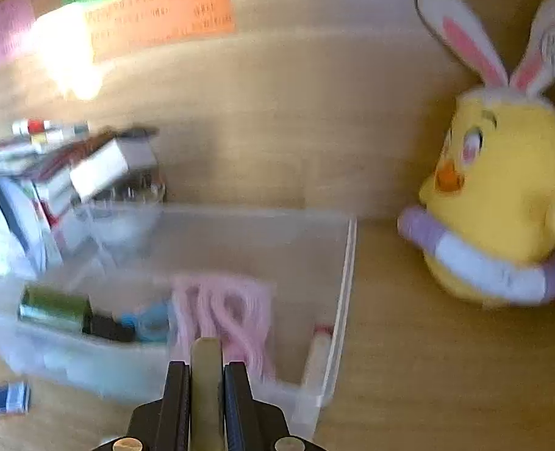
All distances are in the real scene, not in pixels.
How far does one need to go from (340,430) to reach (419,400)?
0.06 metres

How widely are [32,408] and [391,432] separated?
0.26 metres

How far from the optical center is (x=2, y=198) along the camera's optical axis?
304 mm

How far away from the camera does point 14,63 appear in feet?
1.23

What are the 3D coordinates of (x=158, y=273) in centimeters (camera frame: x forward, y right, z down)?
(35.5, -11.6, 4.6)

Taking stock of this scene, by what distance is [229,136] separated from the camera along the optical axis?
40.5cm

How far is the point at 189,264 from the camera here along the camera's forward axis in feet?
1.13

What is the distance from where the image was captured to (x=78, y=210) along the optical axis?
0.33 meters

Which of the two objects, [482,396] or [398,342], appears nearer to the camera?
[482,396]

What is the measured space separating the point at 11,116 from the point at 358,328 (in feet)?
1.67

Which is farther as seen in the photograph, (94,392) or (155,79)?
(155,79)

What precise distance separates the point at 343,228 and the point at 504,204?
4.97 inches

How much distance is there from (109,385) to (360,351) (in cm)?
18.2

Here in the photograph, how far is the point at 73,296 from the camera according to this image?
25.4cm

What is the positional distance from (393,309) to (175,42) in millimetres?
333

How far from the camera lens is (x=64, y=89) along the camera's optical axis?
1.291 feet

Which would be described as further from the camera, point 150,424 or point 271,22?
point 271,22

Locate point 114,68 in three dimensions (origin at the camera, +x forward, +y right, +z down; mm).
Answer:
(378, -174, -186)

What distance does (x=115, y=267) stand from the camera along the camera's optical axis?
36.6 cm

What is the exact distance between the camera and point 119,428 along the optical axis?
0.21m

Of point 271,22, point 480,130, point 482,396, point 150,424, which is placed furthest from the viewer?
point 271,22

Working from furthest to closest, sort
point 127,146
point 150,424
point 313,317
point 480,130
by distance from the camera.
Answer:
point 127,146
point 313,317
point 480,130
point 150,424

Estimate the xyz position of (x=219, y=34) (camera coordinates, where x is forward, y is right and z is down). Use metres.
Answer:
(0.348, -0.049, -0.196)
